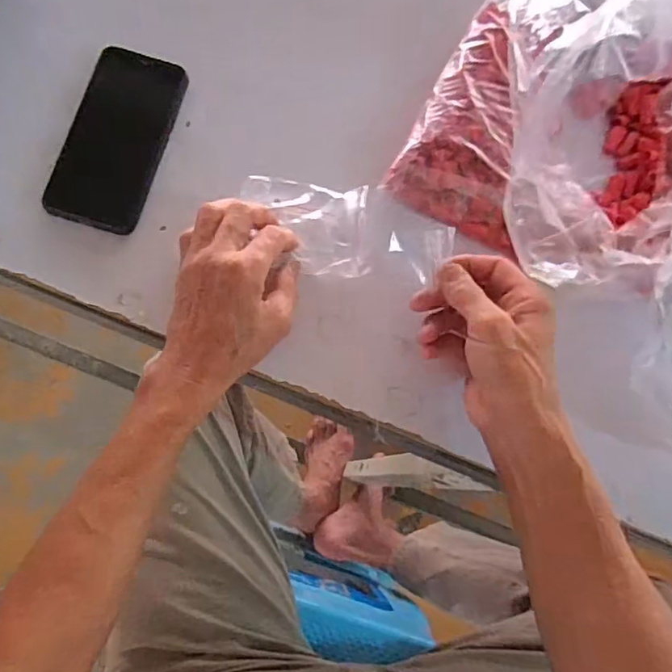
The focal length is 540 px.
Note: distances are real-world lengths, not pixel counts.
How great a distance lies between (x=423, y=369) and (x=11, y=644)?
33.5cm

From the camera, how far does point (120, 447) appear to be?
340mm

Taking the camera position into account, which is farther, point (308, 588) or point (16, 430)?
point (16, 430)

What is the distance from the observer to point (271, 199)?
46.0cm

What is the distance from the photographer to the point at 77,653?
29.7 centimetres

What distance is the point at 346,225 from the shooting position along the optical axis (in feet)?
1.484

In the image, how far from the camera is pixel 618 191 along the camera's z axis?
526mm

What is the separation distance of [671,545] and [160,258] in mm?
471

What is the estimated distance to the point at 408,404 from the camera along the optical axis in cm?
43.5

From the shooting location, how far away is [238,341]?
0.375 metres

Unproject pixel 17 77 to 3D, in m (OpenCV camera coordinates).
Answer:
(-0.278, -0.223, 0.453)

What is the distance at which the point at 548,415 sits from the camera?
367mm

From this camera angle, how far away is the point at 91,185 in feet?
1.404

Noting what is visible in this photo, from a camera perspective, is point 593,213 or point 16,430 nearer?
point 593,213

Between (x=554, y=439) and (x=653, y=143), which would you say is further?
(x=653, y=143)

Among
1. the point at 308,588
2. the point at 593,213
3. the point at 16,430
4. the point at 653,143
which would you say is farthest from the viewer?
the point at 16,430

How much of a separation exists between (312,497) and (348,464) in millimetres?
108

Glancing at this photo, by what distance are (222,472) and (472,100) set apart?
1.363 feet

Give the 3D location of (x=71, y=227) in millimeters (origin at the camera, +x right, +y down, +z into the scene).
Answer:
(-217, -87, 421)

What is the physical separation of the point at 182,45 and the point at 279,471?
1.832 ft

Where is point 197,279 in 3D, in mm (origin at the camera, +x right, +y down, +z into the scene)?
(-100, -38, 376)

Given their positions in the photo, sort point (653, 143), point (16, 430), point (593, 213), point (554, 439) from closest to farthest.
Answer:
point (554, 439)
point (593, 213)
point (653, 143)
point (16, 430)
